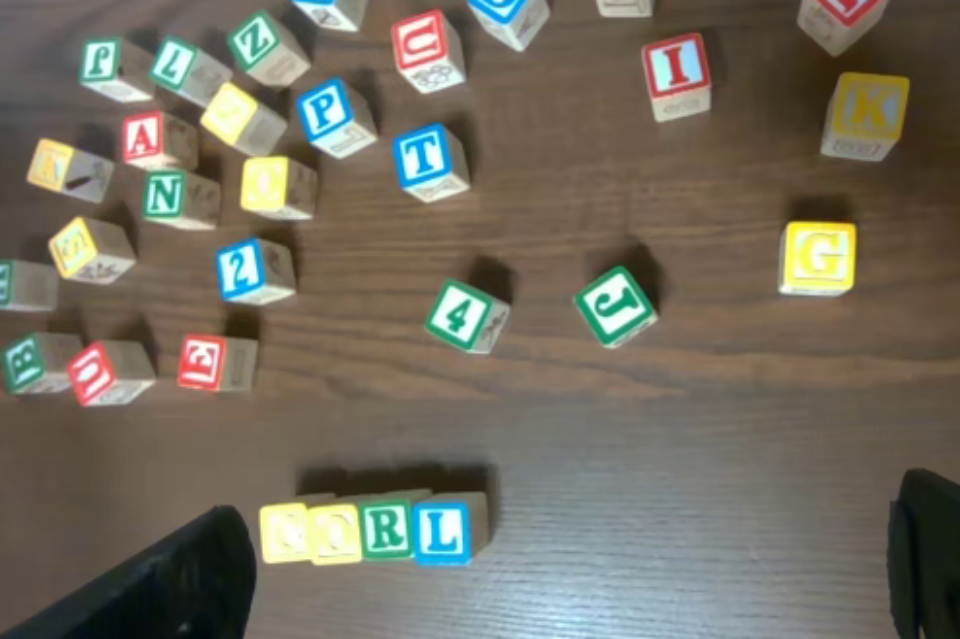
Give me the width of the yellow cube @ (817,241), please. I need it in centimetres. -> 3.1 centimetres
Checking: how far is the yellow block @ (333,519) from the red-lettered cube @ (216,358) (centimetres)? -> 11.7 centimetres
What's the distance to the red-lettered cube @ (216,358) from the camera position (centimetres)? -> 36.1 centimetres
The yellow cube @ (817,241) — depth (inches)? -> 11.4 inches
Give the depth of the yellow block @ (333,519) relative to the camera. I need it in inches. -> 13.1 inches
